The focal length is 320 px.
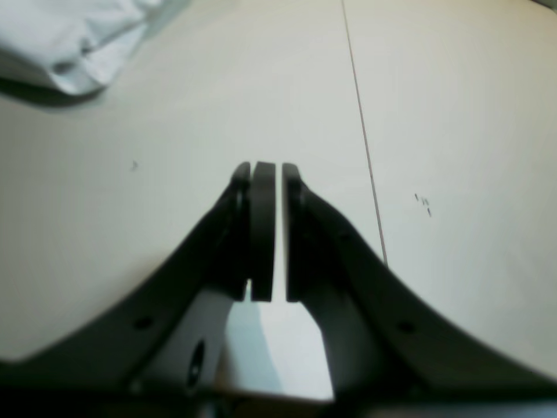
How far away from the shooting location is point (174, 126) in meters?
0.196

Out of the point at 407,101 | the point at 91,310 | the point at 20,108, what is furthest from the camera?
the point at 407,101

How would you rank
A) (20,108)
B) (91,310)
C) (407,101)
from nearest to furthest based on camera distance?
(91,310), (20,108), (407,101)

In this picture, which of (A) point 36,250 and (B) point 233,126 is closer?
(A) point 36,250

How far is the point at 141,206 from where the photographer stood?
0.157 m

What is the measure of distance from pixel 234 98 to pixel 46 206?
0.135 m

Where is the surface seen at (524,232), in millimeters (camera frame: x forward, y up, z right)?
(212, -16, 163)

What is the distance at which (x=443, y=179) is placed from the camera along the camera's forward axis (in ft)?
0.736

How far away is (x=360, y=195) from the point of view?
0.199 meters

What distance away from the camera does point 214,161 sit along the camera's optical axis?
0.187m

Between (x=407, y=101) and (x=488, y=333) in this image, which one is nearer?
(x=488, y=333)

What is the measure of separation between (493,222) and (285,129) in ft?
0.494

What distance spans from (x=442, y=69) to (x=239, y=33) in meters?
0.217

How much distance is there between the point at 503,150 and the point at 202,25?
278 millimetres

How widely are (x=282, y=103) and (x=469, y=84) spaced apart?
0.227m

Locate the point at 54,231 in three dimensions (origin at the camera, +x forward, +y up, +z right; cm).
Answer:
(13.8, -1.0, -9.9)

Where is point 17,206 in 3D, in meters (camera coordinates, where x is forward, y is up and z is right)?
(0.140, 0.001, -0.118)

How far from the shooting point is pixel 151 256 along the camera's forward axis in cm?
14.4

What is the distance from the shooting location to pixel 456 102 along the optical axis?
0.992 ft

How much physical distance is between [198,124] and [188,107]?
1.7cm

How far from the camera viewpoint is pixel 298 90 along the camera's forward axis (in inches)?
9.76

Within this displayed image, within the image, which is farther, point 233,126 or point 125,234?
point 233,126

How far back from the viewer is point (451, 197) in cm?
21.5
